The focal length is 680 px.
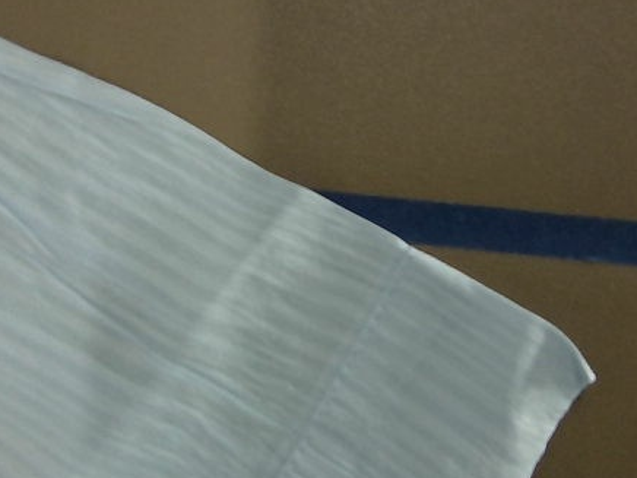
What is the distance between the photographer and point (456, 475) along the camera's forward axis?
0.150 meters

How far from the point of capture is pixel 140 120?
0.156 metres

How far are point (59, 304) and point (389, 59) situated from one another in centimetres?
9.4

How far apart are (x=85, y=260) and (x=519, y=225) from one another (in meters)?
0.099

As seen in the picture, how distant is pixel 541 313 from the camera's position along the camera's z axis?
15.1 cm

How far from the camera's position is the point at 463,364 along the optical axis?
14.9 centimetres

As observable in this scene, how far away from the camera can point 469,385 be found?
149 mm

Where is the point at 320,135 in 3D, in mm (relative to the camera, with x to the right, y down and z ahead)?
(1, -24, 154)

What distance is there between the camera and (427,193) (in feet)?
0.502

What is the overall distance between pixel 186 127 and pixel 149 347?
51mm

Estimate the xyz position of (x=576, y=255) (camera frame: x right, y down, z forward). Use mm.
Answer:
(58, 4, 150)

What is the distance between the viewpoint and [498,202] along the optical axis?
0.498 ft

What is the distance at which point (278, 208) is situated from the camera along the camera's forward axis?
15.4 centimetres

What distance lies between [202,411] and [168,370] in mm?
12

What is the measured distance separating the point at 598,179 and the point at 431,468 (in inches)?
2.95

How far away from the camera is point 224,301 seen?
0.155 m

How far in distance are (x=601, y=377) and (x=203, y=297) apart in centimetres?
9.2

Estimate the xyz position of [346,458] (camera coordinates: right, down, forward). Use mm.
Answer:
(6, 49, 152)
